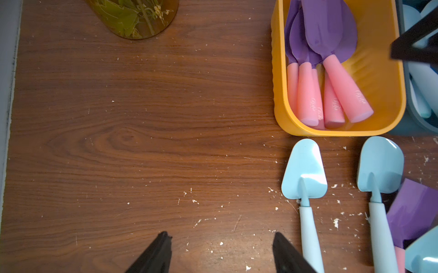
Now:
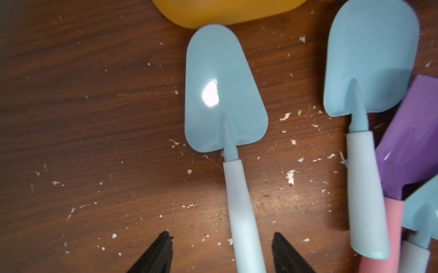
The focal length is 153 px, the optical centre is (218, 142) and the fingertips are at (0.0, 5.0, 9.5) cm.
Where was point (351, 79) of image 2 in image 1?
[370, 172]
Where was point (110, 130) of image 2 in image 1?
[235, 175]
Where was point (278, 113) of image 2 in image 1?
[330, 183]
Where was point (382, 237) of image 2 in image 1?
[395, 272]
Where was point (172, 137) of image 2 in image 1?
[269, 186]
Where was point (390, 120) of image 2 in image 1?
[393, 199]
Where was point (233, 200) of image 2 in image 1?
[306, 231]
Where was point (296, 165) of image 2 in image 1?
[339, 216]
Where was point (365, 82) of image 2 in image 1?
[379, 176]
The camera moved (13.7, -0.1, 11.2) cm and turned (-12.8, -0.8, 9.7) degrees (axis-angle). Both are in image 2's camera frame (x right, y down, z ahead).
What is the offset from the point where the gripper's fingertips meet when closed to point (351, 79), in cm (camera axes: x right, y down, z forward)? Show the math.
In image 1: (370, 172)
Lens distortion: small, but non-square pixels can throw off triangulation
Depth by eye ≈ 13.4 cm
Right of the camera ≈ 11.6 cm
Down from the camera ≈ -5.2 cm
Offset = (right, down, depth) - fingertips = (11.6, -5.2, 13.4) - (0.0, 5.0, 9.5) = (11.6, -10.2, 3.9) cm
Would the fingertips close on that exact spot? no
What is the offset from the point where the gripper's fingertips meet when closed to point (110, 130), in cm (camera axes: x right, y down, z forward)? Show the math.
In image 1: (235, 175)
Lens distortion: small
Corrected for the turn = (235, 175) rotated by (12.8, 0.8, -9.7) degrees = (239, 137)
Disparity in x = 239 - 110 = 129 px
Pixels from centre = 239 - 218 = 21 px
Depth = (focal length · move right - pixels from centre · move ahead) / disparity = (153 · 13.7 - 21 · 11.2) / 129 = (2096.1 - 235.2) / 129 = 1860.9 / 129 = 14.4 cm
Right of the camera = (x - centre x) · depth / focal length = (110 - 218) · 14.4 / 153 = -10.2 cm
Down from the camera = (y - centre y) · depth / focal length = (130 - 142) · 14.4 / 153 = -1.1 cm
Offset = (right, down, depth) - fingertips = (-10.2, -1.1, 14.4) - (0.0, 5.0, 9.5) = (-10.2, -6.1, 4.9) cm
Would the fingertips close on that exact spot? no
